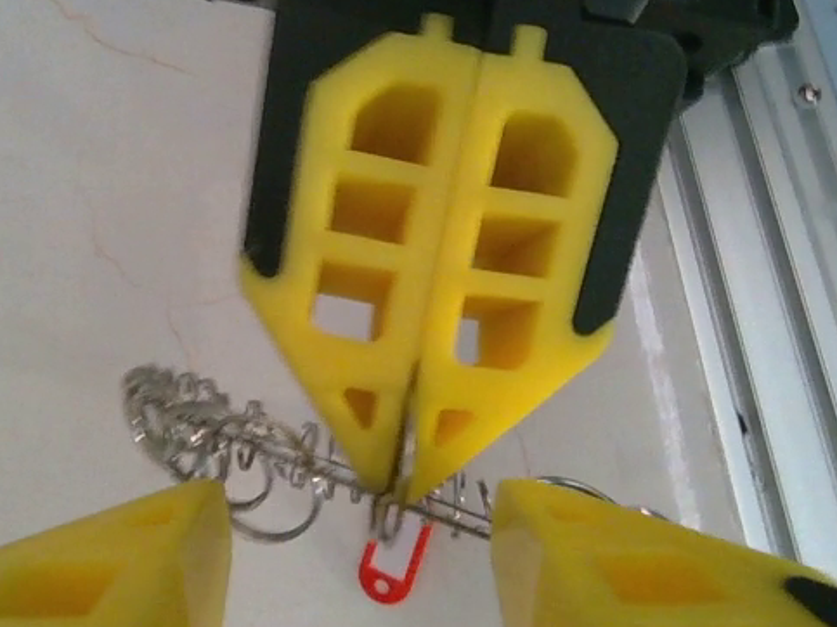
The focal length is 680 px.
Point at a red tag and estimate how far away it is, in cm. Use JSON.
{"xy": [387, 572], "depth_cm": 27.2}
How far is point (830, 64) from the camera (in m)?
0.316
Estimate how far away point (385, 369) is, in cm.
9.1
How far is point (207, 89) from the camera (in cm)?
34.8
